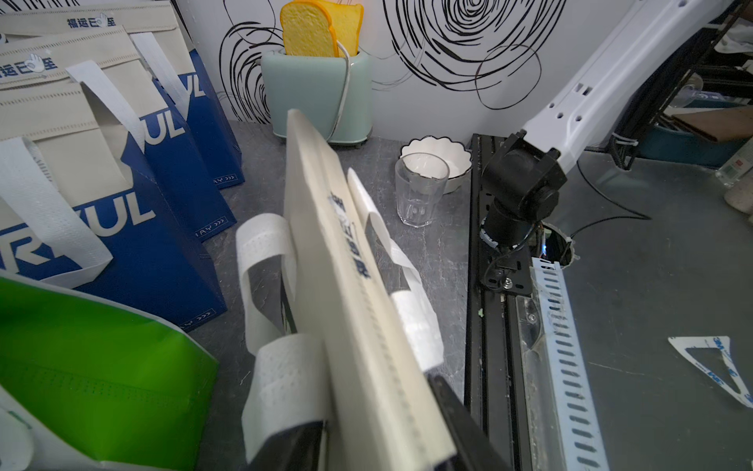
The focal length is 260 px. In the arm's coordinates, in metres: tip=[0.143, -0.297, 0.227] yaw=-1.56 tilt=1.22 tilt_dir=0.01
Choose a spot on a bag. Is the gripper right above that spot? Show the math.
Bag: pixel (106, 46)
Where the gripper would land: (374, 386)
Offset right in the picture ≈ -0.292 m
Offset up in the picture ≈ 0.312 m
Picture right, in the arm's axes = (cos(yaw), sin(yaw)) = (cos(-1.56), sin(-1.56)) = (0.011, -1.000)
Picture up, in the arm's axes = (-sin(yaw), cos(yaw)) = (1.000, 0.011)
Move = offset right × picture right + offset up × picture up = -0.292 × (0.011, -1.000) + 0.312 × (1.000, 0.011) = (0.309, 0.295) m
New position = tip + move = (0.143, -0.297) + (0.309, 0.295) = (0.452, -0.002) m
Length of the move = √(0.309² + 0.295²) = 0.427 m
Lined up (within 0.02 m)? 0.427 ≥ 0.02, so no
